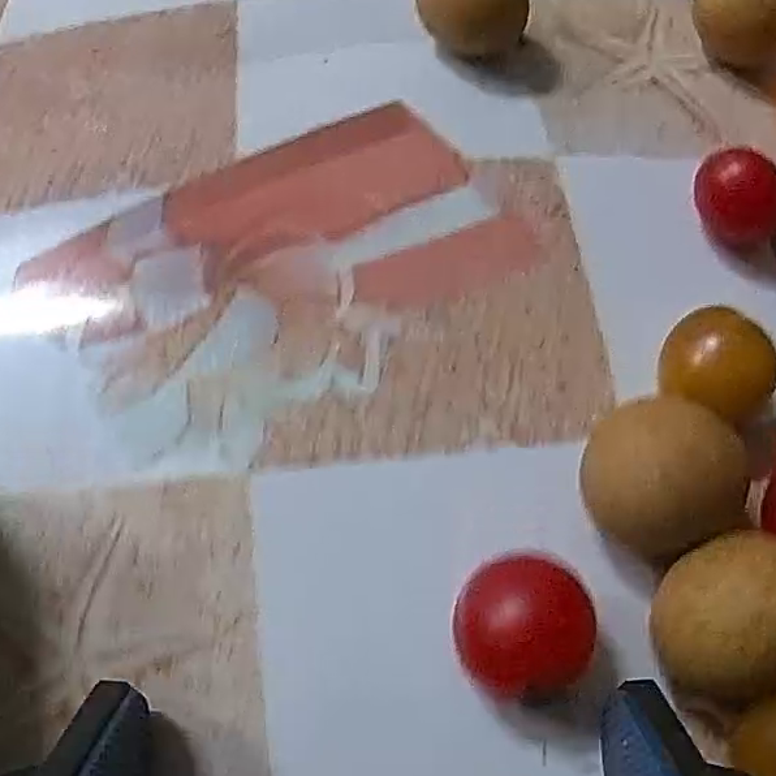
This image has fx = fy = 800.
(1) What would you say the width of the red cherry tomato located at x=525, y=613 is? [cm] Round it. Use a full sentence.
Solution: The breadth of the red cherry tomato located at x=525, y=613 is about 2 cm.
